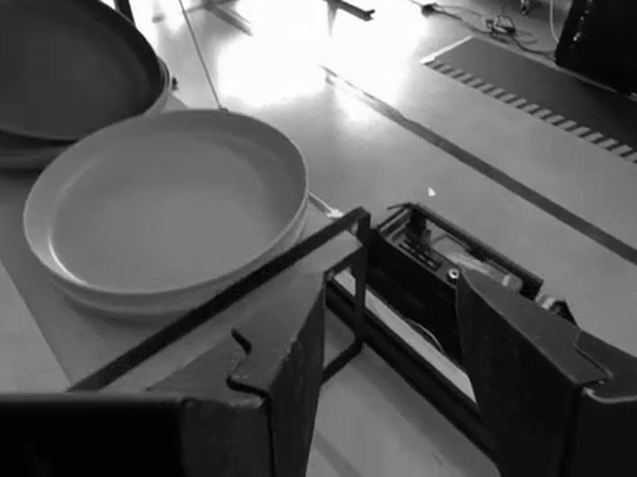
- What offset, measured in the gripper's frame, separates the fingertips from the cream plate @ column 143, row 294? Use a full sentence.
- In the tool frame, the cream plate @ column 143, row 294 is offset from the fingertips by 12.3 centimetres to the left, 8.3 centimetres down and 13.8 centimetres forward.
